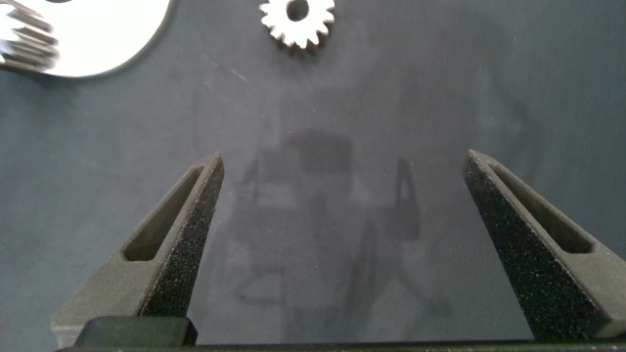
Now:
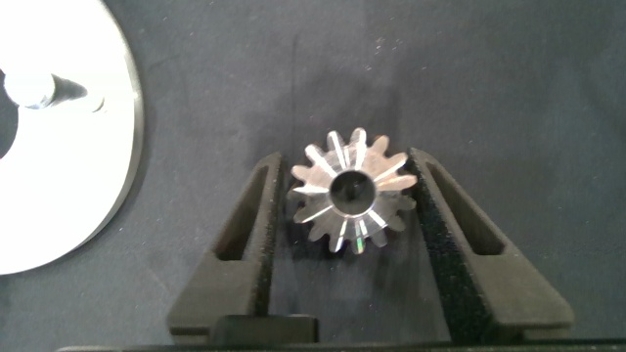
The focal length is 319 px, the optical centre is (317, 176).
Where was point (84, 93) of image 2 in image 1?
out of view
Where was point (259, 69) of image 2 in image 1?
out of view
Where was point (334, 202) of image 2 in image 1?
[288, 16]
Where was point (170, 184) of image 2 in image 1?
[189, 26]
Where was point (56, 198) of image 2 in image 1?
[116, 27]
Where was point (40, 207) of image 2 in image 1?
[105, 33]
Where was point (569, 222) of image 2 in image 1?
[435, 57]
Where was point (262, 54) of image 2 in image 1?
out of view
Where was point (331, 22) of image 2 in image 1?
out of view
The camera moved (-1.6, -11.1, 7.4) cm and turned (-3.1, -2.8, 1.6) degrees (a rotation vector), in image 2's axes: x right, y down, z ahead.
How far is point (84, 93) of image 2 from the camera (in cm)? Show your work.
Match in image 1: out of view, so can't triangulate
Depth by eye ≈ 11.4 cm
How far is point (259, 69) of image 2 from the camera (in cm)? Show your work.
Match in image 1: out of view, so can't triangulate
Depth by eye ≈ 12.2 cm
